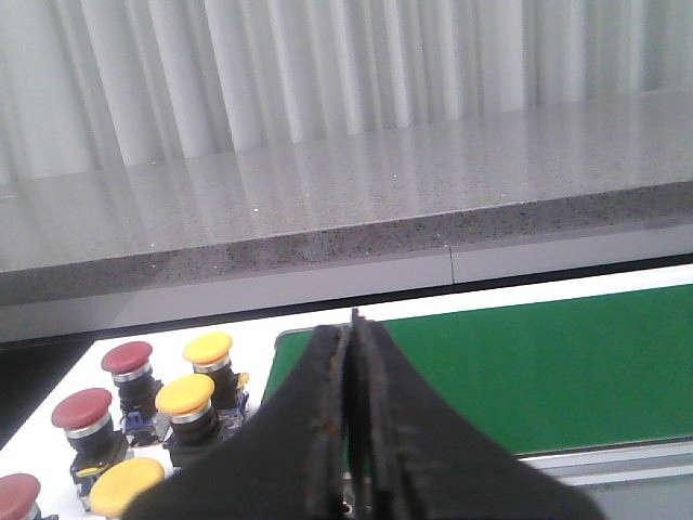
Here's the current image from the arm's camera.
the yellow button at x=185, y=393 z-depth (centimetres) = 35.7
the red button at x=128, y=359 camera range (centimetres) = 41.1
lens-to-green belt at x=543, y=369 distance (centimetres) = 33.1
the yellow button at x=185, y=393 / the red button at x=128, y=359 distance (centimetres) = 8.2
